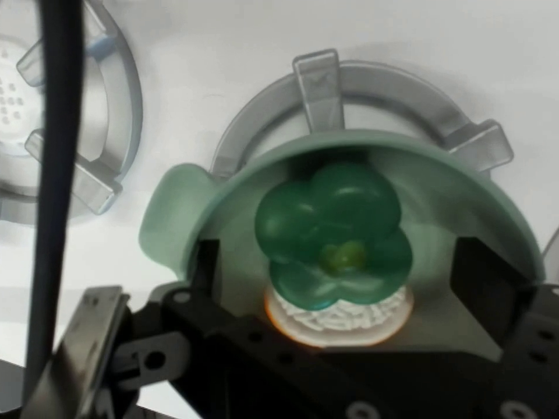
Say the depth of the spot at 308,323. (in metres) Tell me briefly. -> It's about 0.161 m away.
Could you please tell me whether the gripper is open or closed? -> It is open.
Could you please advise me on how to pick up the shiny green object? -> Grip it gently by its opposite sides, taking care not to bump the walls around it.
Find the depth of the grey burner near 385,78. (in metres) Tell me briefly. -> Roughly 0.183 m from the viewpoint.
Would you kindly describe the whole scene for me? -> A robot's dark gripper is seen from above, over a pale green toy-like pot resting on a grey burner ring. Inside the pot are a shiny green, lobed object resembling a pepper and a round item with a white textured top and an orange edge. Part of another grey burner is visible at the upper left, on a white surface.
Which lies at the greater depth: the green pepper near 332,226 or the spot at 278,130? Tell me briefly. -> The spot at 278,130 is farther.
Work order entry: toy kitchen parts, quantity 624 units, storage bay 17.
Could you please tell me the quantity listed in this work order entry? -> 624 units
